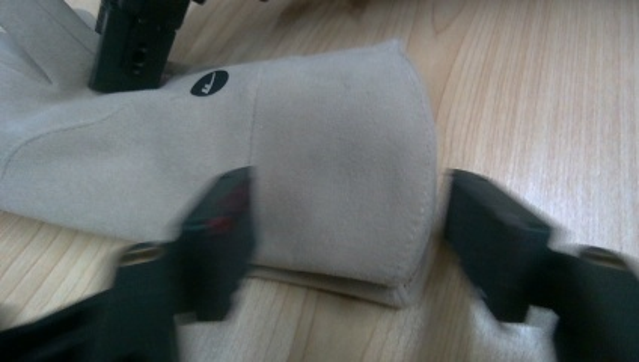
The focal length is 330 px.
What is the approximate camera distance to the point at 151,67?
0.417ft

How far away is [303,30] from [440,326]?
148 millimetres

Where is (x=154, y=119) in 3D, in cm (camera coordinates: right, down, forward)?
(-4.9, -1.8, 9.8)

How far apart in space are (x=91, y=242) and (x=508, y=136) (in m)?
0.164

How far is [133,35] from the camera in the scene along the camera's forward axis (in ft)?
0.401

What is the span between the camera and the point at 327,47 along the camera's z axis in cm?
16.0

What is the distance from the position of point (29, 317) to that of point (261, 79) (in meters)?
0.117

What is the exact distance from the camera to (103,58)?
114 millimetres

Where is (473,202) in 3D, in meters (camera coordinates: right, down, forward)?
(0.037, 0.005, 0.077)

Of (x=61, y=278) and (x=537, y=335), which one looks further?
(x=61, y=278)

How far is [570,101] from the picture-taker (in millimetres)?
124

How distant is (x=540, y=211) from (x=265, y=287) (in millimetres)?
92

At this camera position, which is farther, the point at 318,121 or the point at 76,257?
the point at 76,257

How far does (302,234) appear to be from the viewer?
0.283 feet

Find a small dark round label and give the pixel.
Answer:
(208, 83)

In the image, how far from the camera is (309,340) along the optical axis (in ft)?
0.318

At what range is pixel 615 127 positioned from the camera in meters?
0.116

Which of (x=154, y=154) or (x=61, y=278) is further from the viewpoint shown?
(x=61, y=278)
